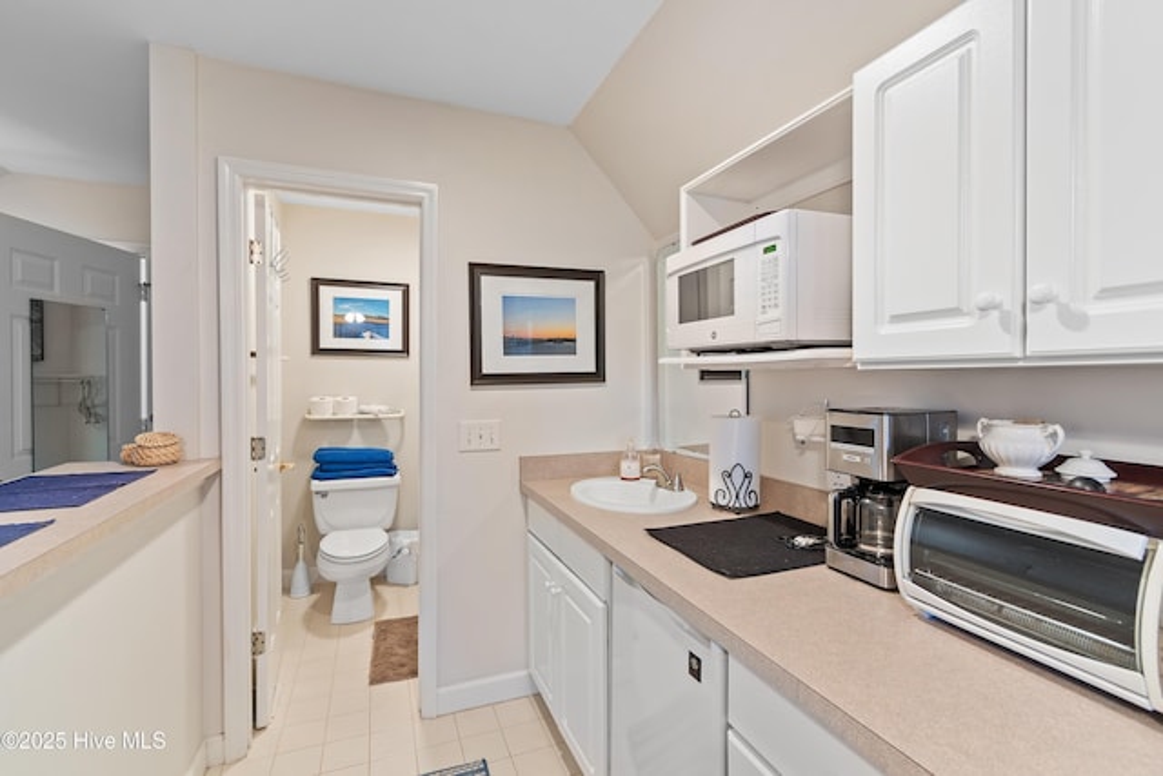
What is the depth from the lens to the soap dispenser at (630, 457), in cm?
211.8
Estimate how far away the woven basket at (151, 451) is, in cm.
162.3
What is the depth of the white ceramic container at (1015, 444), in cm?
86.6
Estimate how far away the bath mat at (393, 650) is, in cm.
248.6
